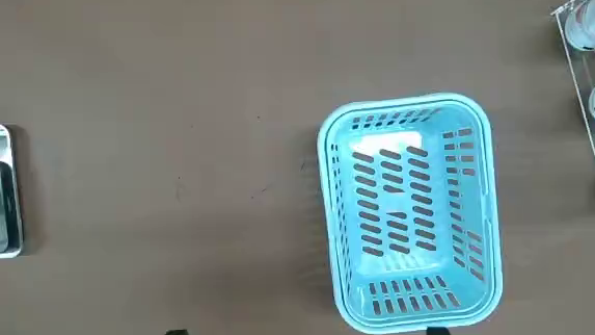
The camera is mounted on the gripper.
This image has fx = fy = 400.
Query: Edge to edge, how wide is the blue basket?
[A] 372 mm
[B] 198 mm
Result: B
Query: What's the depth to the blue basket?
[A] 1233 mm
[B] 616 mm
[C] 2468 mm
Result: B
